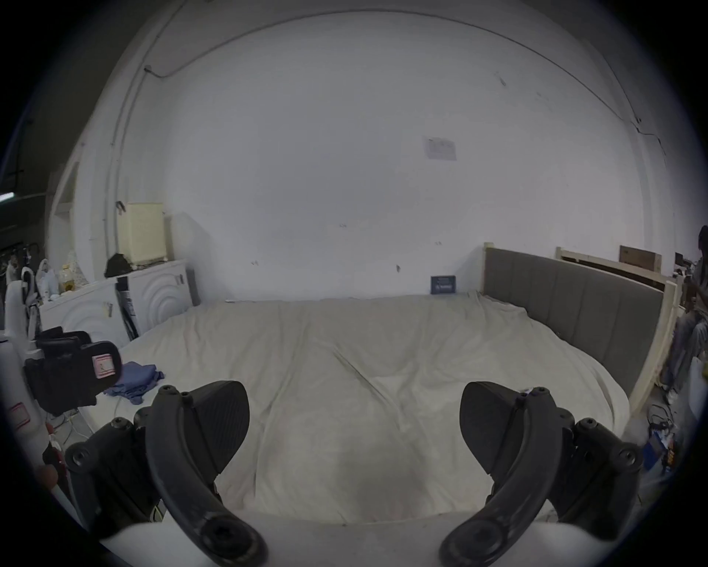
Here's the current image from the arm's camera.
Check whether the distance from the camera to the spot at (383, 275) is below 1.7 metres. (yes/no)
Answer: Yes.
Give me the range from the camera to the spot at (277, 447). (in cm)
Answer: Approximately 32.6 centimetres.
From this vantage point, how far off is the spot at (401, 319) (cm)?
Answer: That's 94.3 centimetres.
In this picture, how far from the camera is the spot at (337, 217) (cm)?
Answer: Close to 127.3 centimetres.
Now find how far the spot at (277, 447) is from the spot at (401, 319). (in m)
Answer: About 0.741 metres apart.
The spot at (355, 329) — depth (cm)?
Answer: Its depth is about 85.5 centimetres.
